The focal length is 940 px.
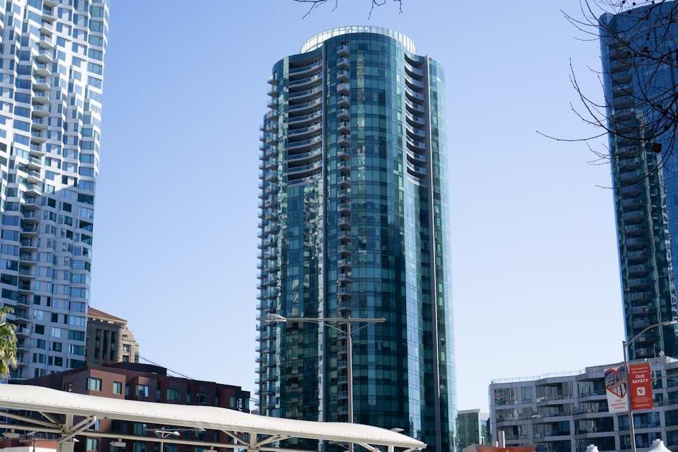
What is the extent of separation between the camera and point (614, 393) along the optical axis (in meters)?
47.3

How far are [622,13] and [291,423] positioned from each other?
24091 mm

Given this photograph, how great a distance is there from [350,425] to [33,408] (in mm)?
13595

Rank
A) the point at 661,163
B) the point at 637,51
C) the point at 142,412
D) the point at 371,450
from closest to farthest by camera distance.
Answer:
the point at 637,51 → the point at 661,163 → the point at 142,412 → the point at 371,450

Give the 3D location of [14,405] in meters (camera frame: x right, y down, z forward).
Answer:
(-8.51, 4.71, 24.62)

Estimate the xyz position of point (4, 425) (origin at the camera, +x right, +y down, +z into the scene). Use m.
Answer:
(-10.55, 6.31, 29.61)

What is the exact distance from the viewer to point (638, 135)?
9.67 metres

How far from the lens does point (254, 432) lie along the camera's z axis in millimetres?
29766

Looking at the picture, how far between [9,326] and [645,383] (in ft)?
131

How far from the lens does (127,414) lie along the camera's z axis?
2700 cm

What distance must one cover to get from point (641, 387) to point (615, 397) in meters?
16.5

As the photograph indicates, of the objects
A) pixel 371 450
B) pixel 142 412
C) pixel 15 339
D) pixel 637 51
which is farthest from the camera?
pixel 15 339

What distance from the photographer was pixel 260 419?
105ft

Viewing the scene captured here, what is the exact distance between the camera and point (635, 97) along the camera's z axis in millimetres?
9547

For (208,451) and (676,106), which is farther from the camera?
(208,451)

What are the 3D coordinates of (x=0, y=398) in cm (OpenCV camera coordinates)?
(-873, 446, 2420)

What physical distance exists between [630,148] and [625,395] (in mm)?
39418

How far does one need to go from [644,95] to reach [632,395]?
5352 centimetres

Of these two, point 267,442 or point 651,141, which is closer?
point 651,141

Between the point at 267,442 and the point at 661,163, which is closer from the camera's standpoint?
the point at 661,163

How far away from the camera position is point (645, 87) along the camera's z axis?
9.52 metres

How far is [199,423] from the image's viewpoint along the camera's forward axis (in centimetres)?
2833

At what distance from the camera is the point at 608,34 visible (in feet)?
33.6
